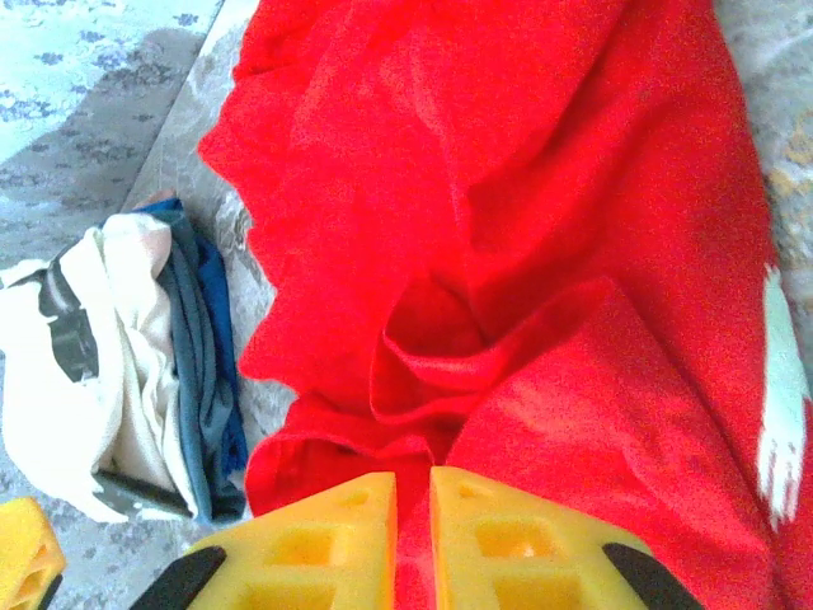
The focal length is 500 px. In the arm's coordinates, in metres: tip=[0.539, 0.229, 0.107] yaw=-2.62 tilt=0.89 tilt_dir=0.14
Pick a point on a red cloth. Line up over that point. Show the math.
Red cloth: pixel (503, 197)
Going straight down, the gripper lands at: (547, 430)
Error right in the image ≈ -0.018 m
Error up in the image ≈ 0.057 m
Image right, in the arm's axes = (cos(yaw), sin(yaw)) = (cos(-2.62), sin(-2.62)) = (-0.867, -0.498)
Image up, in the arm's axes = (-sin(yaw), cos(yaw)) = (0.498, -0.867)
Move = error right * image right + error up * image up = -0.018 * (-0.867, -0.498) + 0.057 * (0.498, -0.867) = (0.044, -0.040) m
New position = tip + move = (0.539, 0.229) + (0.044, -0.040) = (0.583, 0.189) m
Length of the move = sqrt(0.044^2 + (-0.040)^2) = 0.059 m
Already lined up (within 0.02 m)? 0.059 >= 0.02, so no
